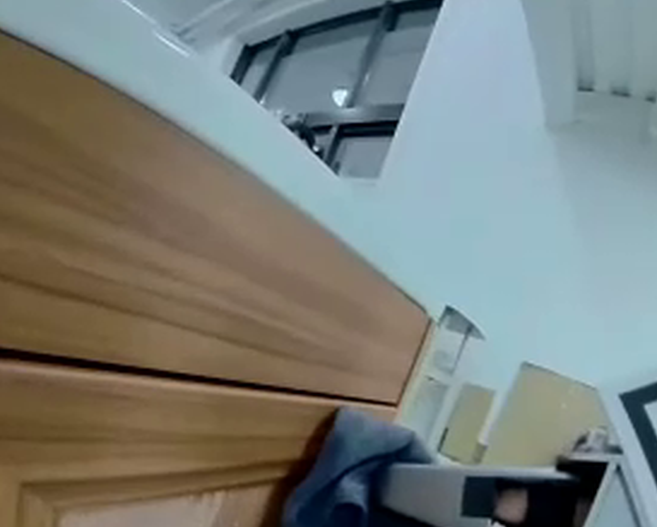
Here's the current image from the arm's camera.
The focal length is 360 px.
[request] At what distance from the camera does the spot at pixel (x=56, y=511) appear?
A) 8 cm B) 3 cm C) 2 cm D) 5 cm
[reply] A) 8 cm
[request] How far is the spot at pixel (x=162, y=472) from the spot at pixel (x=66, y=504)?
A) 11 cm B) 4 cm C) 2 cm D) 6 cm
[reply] B) 4 cm
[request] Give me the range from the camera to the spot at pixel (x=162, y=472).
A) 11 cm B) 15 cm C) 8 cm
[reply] A) 11 cm
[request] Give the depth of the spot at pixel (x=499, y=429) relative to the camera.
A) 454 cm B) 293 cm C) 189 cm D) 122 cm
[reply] C) 189 cm
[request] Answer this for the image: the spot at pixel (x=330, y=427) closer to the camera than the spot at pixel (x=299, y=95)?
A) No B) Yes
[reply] B) Yes
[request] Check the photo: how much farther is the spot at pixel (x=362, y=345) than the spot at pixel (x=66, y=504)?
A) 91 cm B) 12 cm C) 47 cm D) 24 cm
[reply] B) 12 cm
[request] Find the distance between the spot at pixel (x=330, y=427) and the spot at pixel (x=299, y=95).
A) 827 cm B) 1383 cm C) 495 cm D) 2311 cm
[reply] C) 495 cm
